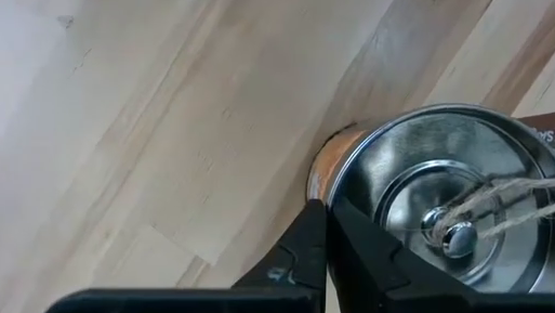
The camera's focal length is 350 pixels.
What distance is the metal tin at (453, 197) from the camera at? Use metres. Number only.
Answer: 0.11
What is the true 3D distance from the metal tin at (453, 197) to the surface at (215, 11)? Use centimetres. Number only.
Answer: 12
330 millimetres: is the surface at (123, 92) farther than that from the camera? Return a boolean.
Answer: False
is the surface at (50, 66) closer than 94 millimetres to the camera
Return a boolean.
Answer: False
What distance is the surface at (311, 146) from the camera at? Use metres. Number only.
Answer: 0.16
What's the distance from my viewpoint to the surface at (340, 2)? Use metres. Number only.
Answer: 0.15
